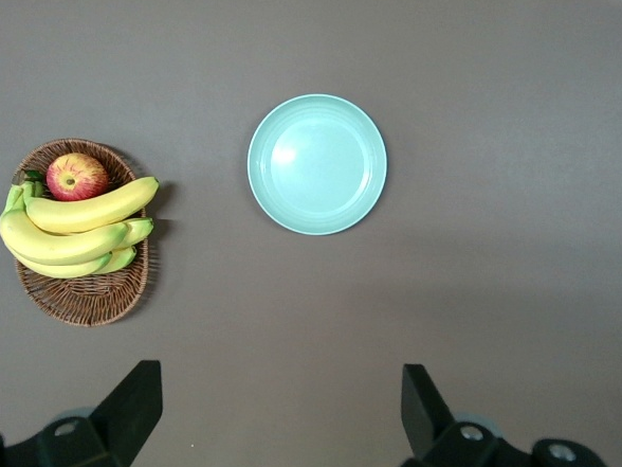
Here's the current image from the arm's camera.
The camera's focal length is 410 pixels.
Give me the range from the camera to the red-yellow apple @ [76, 176].
It's 54.7 centimeters away.

Give me the range from the camera to the brown wicker basket @ [88, 292].
It's 63.1 centimeters away.

Give me the range from the camera to point [419, 329].
It's 63.4 centimeters away.

Give me the range from the camera to point [132, 356].
It's 65.2 centimeters away.

Give me the range from the camera to point [30, 212].
It's 54.0 centimeters away.

Give me the range from the camera to point [360, 343].
It's 63.9 centimeters away.

